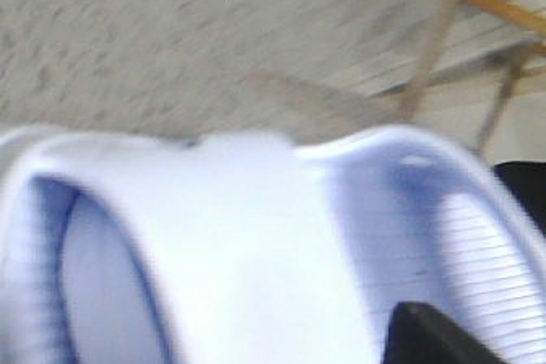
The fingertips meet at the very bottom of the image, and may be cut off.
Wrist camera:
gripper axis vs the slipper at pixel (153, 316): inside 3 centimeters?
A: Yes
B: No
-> A
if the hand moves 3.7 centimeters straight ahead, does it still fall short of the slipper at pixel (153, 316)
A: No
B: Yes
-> A
